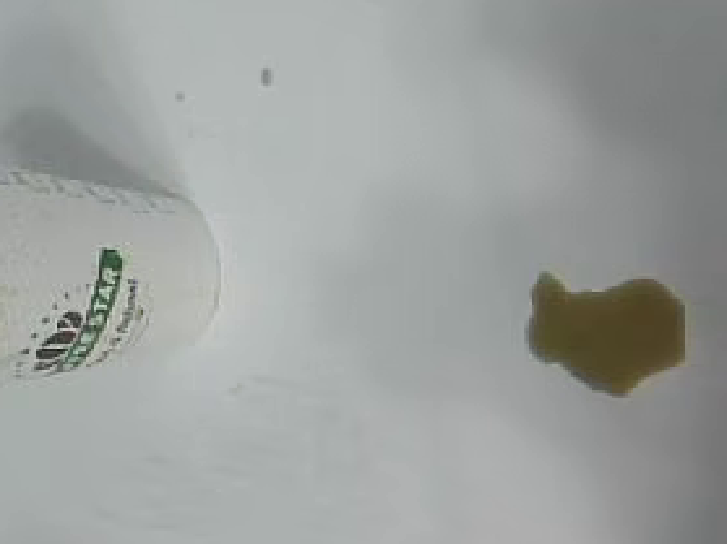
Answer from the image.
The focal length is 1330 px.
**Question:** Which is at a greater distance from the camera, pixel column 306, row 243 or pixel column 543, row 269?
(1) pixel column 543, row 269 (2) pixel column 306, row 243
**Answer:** (2) pixel column 306, row 243

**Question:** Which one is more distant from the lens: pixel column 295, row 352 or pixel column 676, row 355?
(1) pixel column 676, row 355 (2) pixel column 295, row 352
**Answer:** (2) pixel column 295, row 352

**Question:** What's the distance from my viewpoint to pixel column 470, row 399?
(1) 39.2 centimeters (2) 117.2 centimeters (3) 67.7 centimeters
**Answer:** (1) 39.2 centimeters

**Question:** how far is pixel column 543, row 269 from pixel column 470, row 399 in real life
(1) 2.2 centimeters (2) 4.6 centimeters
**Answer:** (2) 4.6 centimeters

